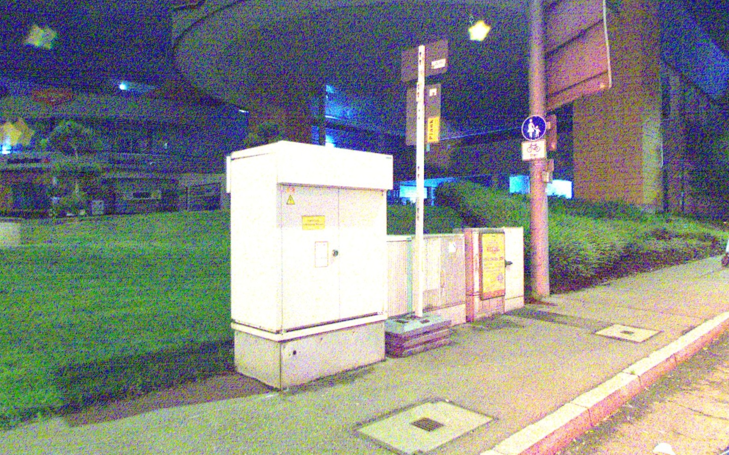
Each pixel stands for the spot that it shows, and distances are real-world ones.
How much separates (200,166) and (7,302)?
4840cm

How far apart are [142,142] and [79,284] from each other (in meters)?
57.9

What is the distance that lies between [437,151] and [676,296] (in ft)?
140

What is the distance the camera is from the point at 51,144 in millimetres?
11560

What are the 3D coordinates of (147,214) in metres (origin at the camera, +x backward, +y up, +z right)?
(-12.95, 0.34, -5.84)

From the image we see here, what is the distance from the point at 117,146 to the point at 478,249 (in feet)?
198

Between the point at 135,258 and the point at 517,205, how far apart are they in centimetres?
909

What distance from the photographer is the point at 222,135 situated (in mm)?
52552

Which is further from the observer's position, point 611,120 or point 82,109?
point 82,109

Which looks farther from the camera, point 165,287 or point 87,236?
point 87,236

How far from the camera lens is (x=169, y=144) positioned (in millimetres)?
59254

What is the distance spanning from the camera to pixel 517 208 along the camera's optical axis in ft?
40.8

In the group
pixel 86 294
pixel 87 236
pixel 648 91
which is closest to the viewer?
pixel 86 294

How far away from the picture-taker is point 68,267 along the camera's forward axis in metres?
6.08

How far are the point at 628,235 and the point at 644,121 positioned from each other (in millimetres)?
13906

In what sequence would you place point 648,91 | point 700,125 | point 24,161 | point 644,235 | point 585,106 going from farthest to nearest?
point 24,161 > point 700,125 > point 585,106 > point 648,91 > point 644,235

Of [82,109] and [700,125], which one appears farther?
[82,109]

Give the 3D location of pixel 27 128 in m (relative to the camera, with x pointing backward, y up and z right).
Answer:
(-51.35, 10.36, -36.59)

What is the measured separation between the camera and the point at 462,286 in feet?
21.0

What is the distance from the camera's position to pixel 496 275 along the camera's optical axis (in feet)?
22.9

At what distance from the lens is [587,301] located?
7.98 metres

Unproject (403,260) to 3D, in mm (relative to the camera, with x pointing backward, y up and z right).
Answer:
(-5520, -347, 417)

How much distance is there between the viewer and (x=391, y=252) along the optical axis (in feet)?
17.7
